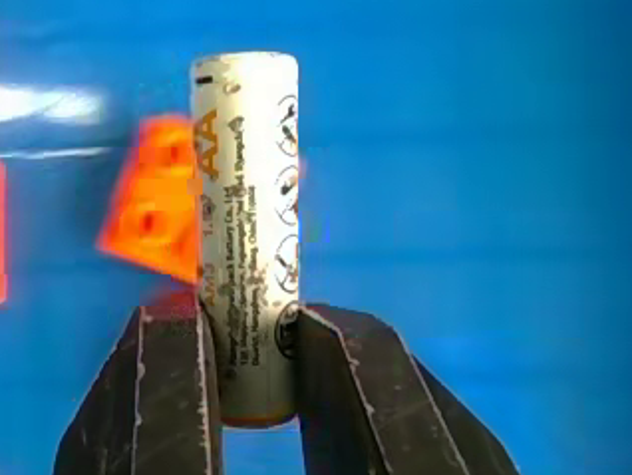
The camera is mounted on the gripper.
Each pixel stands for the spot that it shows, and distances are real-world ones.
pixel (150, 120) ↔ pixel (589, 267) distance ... 94 millimetres
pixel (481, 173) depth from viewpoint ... 168 millimetres
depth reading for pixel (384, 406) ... 77 millimetres
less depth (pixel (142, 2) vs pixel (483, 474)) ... Pixel (483, 474)
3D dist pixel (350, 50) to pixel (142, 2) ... 44 millimetres
